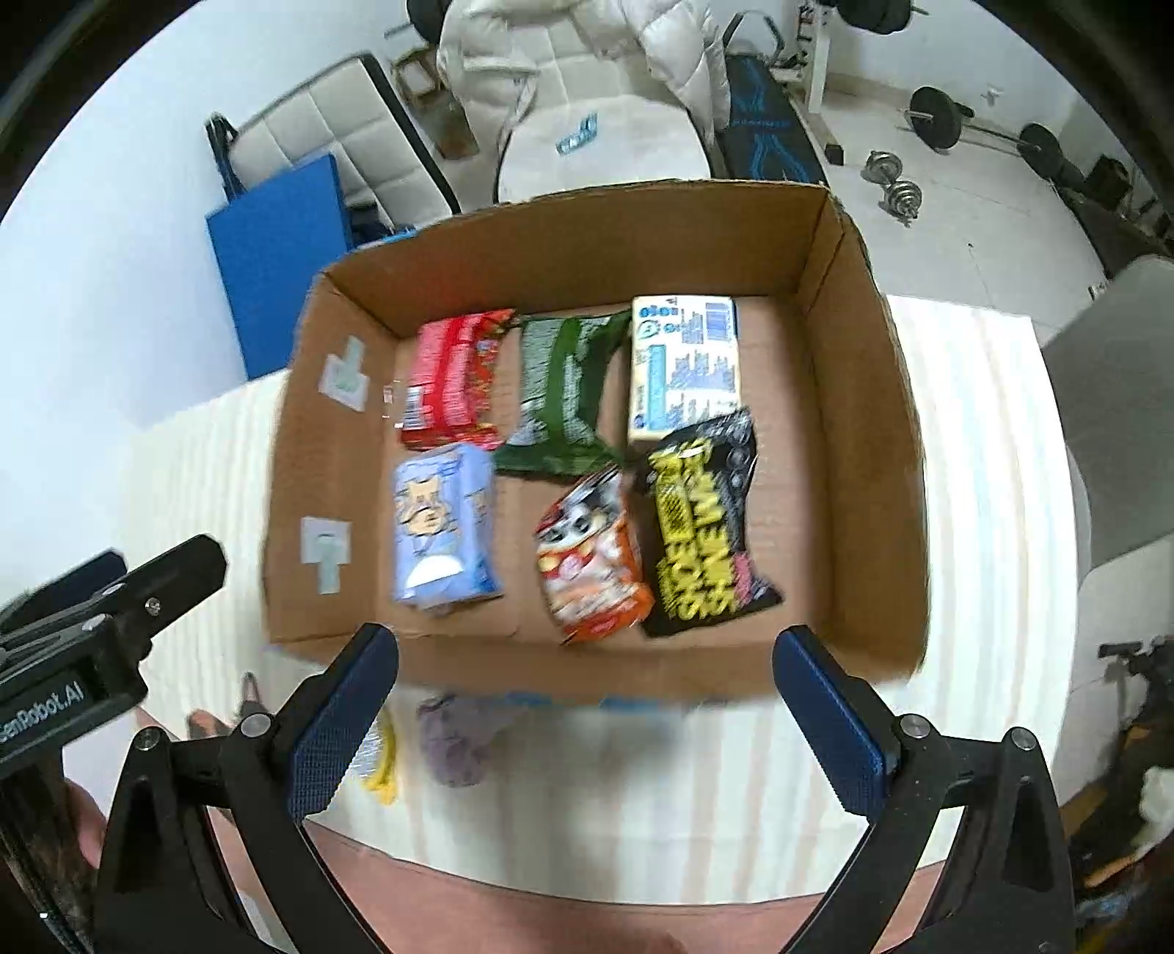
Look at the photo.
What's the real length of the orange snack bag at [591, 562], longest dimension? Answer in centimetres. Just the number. 8.2
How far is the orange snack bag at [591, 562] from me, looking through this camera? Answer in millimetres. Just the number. 231
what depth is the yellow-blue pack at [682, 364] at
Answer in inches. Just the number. 9.1
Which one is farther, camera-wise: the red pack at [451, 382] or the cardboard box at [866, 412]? red pack
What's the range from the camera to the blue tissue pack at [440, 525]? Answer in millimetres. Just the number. 259
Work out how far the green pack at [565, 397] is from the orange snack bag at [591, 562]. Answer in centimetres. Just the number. 8.9
